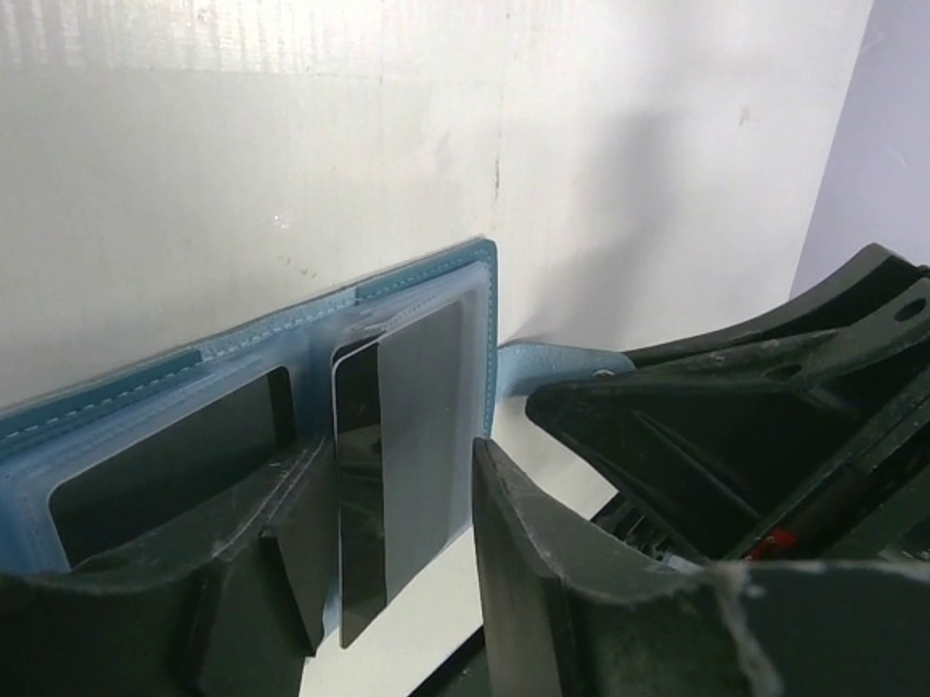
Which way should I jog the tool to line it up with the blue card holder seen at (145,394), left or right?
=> left
